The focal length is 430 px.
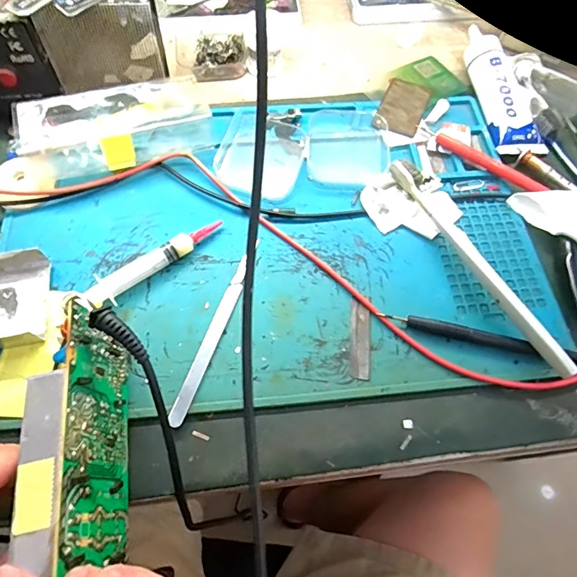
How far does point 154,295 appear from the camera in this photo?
29.1 centimetres

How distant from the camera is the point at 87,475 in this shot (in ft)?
0.659

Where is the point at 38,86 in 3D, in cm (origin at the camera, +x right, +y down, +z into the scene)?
(-18.7, -15.1, 32.5)

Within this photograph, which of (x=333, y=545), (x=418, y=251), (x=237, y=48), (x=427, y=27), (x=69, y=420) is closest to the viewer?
(x=69, y=420)

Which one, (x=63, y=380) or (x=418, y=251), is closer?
(x=63, y=380)

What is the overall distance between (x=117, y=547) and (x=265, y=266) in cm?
18.1

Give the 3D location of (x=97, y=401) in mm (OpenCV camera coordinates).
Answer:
(-98, 58, 224)

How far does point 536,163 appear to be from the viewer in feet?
1.112

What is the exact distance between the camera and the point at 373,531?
518 mm

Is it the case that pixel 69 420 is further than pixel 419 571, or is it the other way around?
pixel 419 571

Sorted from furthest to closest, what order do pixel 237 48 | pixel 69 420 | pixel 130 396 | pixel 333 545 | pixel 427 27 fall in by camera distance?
pixel 333 545 > pixel 427 27 > pixel 237 48 > pixel 130 396 > pixel 69 420

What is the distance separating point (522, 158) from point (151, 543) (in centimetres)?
47.6

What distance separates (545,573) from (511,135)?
1679 millimetres

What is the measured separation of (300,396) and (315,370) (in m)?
0.019

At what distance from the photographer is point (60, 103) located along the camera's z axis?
1.037 feet

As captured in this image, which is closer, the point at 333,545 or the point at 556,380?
the point at 556,380

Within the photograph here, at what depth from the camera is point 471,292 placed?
0.977ft

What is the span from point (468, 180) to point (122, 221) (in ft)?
0.869

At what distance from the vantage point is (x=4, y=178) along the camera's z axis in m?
0.313

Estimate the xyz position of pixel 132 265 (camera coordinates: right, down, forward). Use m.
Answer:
(-0.102, -0.015, 0.285)

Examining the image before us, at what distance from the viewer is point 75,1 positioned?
0.280 m

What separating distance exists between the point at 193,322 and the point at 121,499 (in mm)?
107

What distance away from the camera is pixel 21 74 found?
1.031 ft
